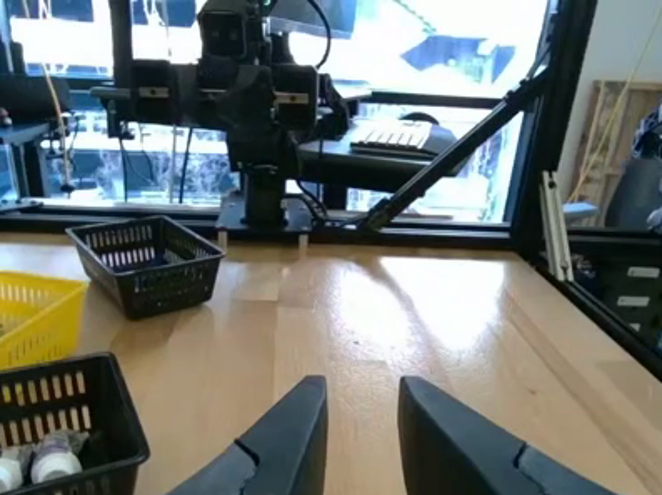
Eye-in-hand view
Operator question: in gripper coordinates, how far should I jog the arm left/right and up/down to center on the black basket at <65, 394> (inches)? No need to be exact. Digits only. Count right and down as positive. (-6, 4)
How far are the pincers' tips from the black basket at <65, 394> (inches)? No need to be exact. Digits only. 11
